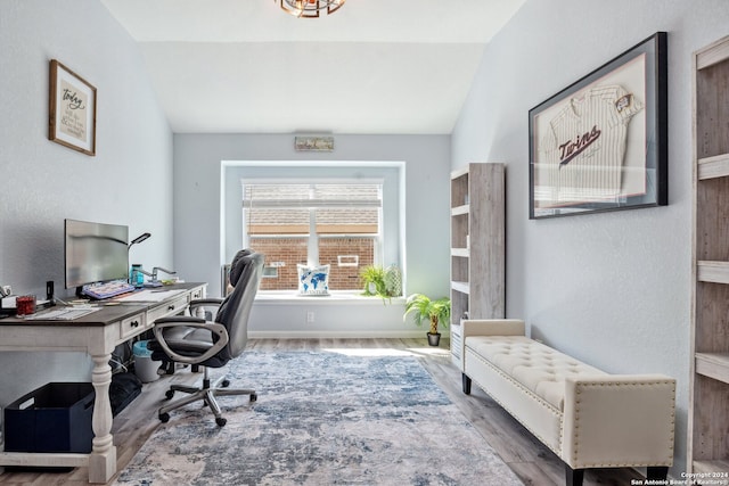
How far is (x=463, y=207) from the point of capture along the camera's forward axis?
3.98 meters

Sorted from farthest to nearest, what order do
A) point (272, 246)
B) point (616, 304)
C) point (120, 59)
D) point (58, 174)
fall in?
point (272, 246) > point (120, 59) > point (58, 174) > point (616, 304)

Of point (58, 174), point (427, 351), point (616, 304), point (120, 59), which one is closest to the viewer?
point (616, 304)

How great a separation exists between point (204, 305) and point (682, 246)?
3.00 metres

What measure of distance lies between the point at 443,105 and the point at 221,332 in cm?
336

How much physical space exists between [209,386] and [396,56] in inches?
129

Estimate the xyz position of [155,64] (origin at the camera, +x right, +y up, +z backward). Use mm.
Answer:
(-1964, 1680, -4312)

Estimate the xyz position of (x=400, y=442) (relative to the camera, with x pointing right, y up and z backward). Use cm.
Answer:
(20, -110, -252)

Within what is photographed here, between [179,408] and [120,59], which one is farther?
[120,59]

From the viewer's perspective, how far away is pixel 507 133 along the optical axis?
12.3 ft

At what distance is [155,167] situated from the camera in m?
4.58

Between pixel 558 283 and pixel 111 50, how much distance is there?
376 centimetres

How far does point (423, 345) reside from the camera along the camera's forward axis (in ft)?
16.2

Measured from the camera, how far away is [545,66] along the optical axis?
10.3ft

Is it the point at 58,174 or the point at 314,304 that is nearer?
the point at 58,174

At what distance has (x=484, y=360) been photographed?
9.55ft

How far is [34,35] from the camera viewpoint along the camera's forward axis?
2.65 metres

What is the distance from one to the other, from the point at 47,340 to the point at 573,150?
2948 millimetres

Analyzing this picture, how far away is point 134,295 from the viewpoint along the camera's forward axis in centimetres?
313

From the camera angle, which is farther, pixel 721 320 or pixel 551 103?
pixel 551 103

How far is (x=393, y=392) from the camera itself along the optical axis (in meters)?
3.37

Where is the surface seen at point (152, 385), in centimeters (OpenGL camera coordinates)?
(-165, -110, -356)

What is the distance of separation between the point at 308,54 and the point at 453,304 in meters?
2.69
